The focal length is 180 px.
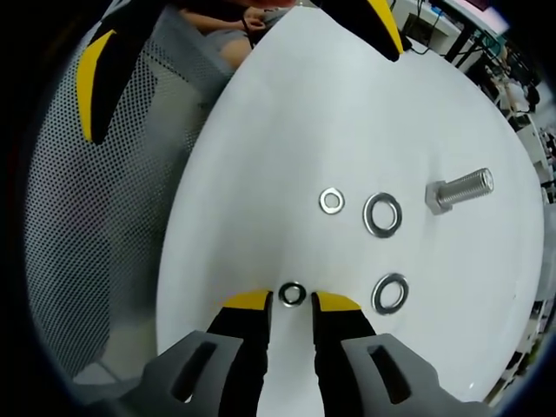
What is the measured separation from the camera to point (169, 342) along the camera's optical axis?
11.7 cm

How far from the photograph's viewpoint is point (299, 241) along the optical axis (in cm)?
12.9

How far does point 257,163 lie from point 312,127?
0.182 feet

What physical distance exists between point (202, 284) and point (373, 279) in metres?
0.132

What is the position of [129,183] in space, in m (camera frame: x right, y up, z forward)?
(-0.132, 0.025, 0.115)

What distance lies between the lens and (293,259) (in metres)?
0.127

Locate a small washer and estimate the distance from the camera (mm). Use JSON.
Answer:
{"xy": [293, 294], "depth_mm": 123}

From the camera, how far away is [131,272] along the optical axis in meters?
0.120

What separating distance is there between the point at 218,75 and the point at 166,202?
0.145 m

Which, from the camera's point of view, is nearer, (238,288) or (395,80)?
(238,288)

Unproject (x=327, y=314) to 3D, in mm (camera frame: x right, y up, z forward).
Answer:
(20, -48, 76)

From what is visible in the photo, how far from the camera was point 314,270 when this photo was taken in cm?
12.6

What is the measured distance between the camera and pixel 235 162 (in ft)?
0.456

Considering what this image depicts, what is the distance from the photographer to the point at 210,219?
0.436ft

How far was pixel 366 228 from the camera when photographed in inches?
5.08

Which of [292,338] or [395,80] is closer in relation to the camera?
[292,338]

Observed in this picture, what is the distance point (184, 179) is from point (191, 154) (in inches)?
0.93

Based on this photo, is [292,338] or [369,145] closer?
[292,338]
